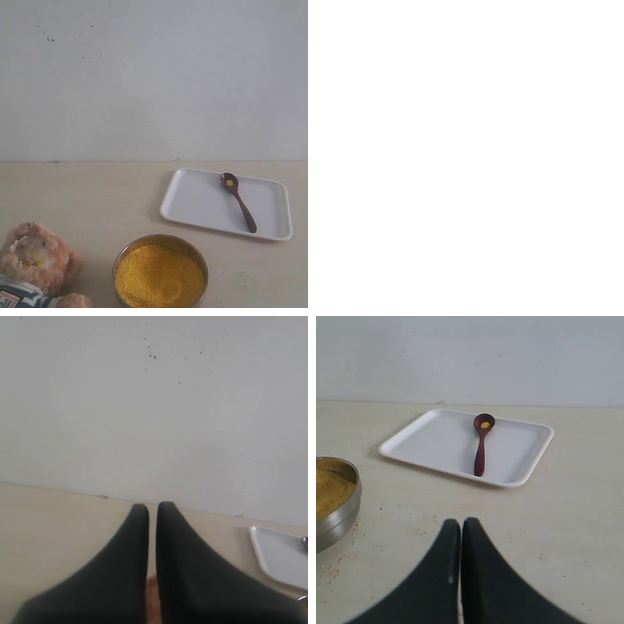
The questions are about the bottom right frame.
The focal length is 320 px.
what is distance of point x=415, y=342 to the camera
Answer:
63 cm
Work out how far point x=551, y=558 is from the spoon at x=481, y=444.
Answer:
24 cm
depth check: the spoon at x=481, y=444 vs point x=495, y=489, which is farther
Answer:
the spoon at x=481, y=444
